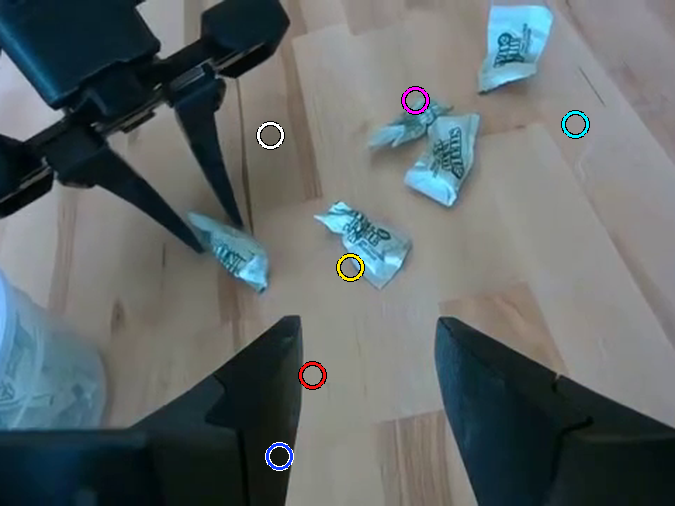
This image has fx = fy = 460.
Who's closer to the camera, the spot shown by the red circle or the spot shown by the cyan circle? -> the spot shown by the red circle
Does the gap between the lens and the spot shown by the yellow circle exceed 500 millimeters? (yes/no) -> no
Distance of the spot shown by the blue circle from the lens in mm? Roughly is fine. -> ~79 millimeters
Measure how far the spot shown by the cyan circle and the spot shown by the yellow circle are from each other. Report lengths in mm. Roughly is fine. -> ~149 millimeters
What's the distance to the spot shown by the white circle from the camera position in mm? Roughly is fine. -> ~296 millimeters
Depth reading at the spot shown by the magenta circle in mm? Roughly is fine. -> ~285 millimeters
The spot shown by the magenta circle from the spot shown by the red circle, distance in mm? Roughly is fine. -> ~180 millimeters
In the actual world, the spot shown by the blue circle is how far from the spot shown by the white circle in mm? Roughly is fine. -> ~246 millimeters
